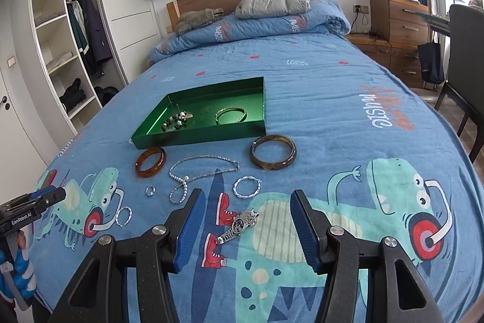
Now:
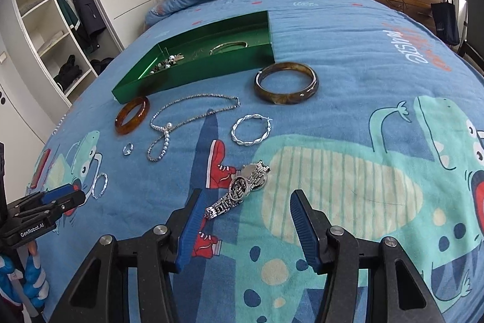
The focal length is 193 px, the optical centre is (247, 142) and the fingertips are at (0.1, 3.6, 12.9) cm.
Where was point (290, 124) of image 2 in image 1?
[273, 185]
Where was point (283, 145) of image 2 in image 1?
[268, 199]
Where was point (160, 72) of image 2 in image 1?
[175, 130]
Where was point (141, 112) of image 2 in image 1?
[160, 162]
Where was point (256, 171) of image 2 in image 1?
[250, 215]
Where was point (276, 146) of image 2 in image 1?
[263, 200]
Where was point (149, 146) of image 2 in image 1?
[170, 192]
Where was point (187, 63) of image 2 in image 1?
[198, 128]
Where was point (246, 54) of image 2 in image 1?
[244, 125]
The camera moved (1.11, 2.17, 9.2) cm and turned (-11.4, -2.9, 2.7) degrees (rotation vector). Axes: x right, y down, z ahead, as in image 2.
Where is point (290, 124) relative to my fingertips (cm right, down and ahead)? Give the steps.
In image 1: (273, 185)
Lens distortion: small
Without the rotation = (273, 185) rotated by (11.4, 2.9, -2.7) degrees = (283, 145)
Shift in y = 145 - 124 = 21 px
Pixels from centre = 145 - 142 = 3 px
Depth = (focal length * move down - pixels from centre * move ahead) / shift = (193 * 2.17 - 3 * 9.2) / 21 = (418.81 - 27.6) / 21 = 391.21 / 21 = 18.6 cm
Right of the camera ≈ 4.3 cm
Down from the camera ≈ -1.8 cm
Offset = (right, down, depth) - fingertips = (4.3, -1.8, 18.6) - (0.1, 3.6, 12.9) = (4.2, -5.4, 5.7) cm
Between the fingers? no
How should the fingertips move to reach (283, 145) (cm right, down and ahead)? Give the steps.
In image 1: (268, 199)
Lens distortion: too large to triangulate
Estimated depth ≈ 16.5 cm
Right of the camera = (x - centre x) * depth / focal length = (283 - 247) * 16.5 / 193 = 3.1 cm
Down from the camera = (y - centre y) * depth / focal length = (145 - 142) * 16.5 / 193 = 0.3 cm
Offset = (right, down, depth) - fingertips = (3.1, 0.3, 16.5) - (0.1, 3.6, 12.9) = (3.0, -3.3, 3.6) cm
Between the fingers? no
